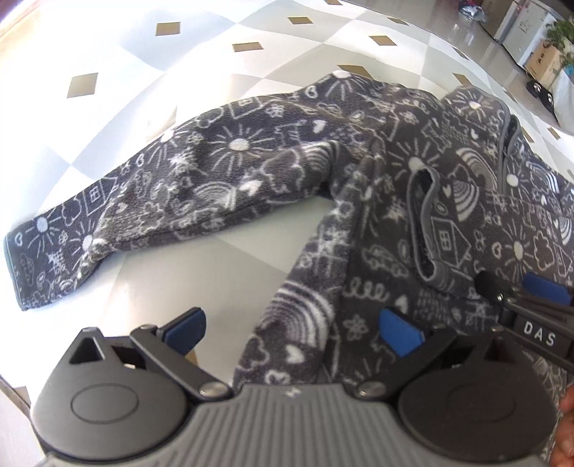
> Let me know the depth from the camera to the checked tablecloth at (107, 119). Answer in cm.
In this image, the depth of the checked tablecloth at (107, 119) is roughly 25.1 cm.
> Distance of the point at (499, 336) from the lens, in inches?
The depth of the point at (499, 336) is 2.8 in.
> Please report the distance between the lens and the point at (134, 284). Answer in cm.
The point at (134, 284) is at a depth of 17.4 cm.
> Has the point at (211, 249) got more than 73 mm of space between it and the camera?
Yep
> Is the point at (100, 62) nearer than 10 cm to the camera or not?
Nope
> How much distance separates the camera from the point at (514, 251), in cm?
The range from the camera to the point at (514, 251) is 18.9 cm.
